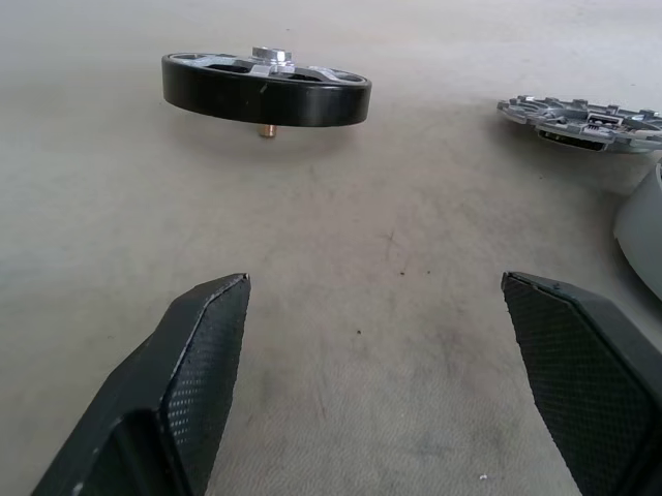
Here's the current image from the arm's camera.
Let me know the depth of the spoked rotor @ x=267, y=87. Round it. Write numbers in words. Answer: thirteen centimetres
Let me know the depth of the point at x=504, y=269. Round it. Write numbers in words. Answer: thirteen centimetres
Let me know the depth of the point at x=560, y=195. Round it. Write numbers in words. Answer: seventeen centimetres
Let me know the depth of the point at x=598, y=259. Round it. Write numbers in words. Answer: fourteen centimetres
Let me know the depth of the point at x=472, y=76. Round it. Write numbers in words. Answer: twenty-five centimetres
Let me know the depth of the point at x=325, y=409. Round it. Write numbers in words. Answer: nine centimetres
What's the depth to the point at x=160, y=169? Round it. Write numbers in words. Answer: fifteen centimetres
So is the point at x=459, y=430 further from the camera than 19 centimetres, would you say? Answer: no
